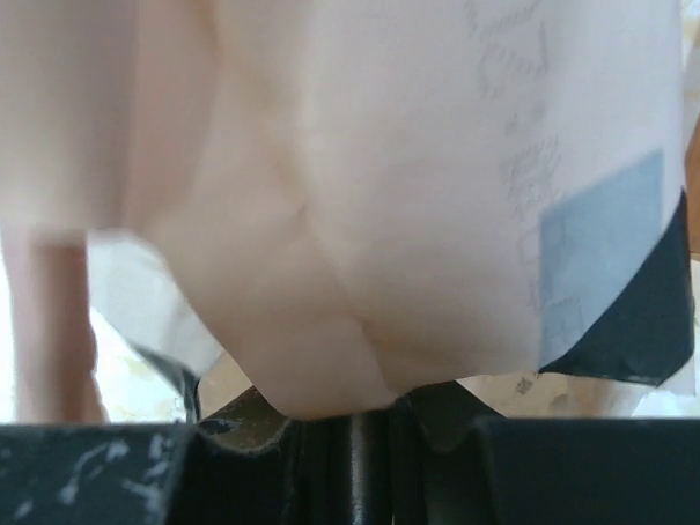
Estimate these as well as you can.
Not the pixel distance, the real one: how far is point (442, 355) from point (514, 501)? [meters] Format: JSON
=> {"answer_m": 0.060}
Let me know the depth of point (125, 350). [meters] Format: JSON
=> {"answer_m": 0.262}
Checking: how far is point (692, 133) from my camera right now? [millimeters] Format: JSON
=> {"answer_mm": 221}
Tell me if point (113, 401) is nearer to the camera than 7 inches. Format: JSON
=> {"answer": false}
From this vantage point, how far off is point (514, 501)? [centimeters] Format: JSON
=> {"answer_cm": 3.1}
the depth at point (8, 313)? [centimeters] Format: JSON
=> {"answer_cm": 26.6}
